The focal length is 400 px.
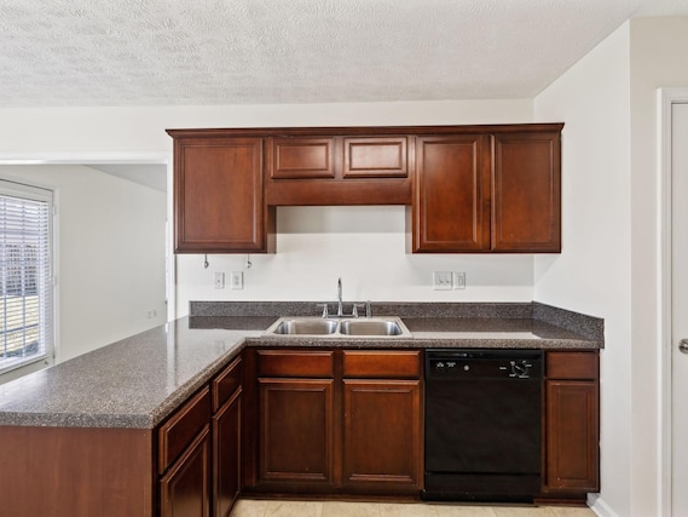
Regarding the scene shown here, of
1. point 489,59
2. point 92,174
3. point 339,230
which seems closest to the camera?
point 489,59

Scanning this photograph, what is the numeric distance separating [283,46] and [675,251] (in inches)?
83.6

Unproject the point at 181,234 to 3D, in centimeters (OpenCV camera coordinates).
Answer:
(-105, -16, 256)

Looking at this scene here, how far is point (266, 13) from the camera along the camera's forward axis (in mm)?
1780

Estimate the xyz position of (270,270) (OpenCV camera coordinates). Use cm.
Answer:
(-54, 9, 288)

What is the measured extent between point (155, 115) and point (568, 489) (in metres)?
3.49

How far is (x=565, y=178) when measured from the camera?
2415 mm

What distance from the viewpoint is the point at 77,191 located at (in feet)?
14.3

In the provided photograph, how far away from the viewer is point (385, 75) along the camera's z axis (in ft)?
7.82

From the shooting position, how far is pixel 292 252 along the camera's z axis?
2.88 metres

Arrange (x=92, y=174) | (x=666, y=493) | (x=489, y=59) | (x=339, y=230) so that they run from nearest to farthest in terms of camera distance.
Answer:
(x=666, y=493), (x=489, y=59), (x=339, y=230), (x=92, y=174)

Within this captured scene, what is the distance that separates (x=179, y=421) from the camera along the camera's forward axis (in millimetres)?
1369

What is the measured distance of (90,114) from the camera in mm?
2868

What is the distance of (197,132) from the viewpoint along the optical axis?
2.53 m

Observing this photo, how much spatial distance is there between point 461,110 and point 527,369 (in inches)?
69.4

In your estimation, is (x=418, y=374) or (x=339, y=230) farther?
(x=339, y=230)

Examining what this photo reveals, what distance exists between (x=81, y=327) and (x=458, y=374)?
4.25 m

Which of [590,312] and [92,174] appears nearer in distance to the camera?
[590,312]

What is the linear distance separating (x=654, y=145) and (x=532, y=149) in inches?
27.2

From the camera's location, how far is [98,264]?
469cm

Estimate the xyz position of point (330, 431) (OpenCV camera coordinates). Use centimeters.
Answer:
(-7, 95, 218)

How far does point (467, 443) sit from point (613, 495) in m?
0.71

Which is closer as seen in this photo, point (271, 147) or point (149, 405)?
point (149, 405)
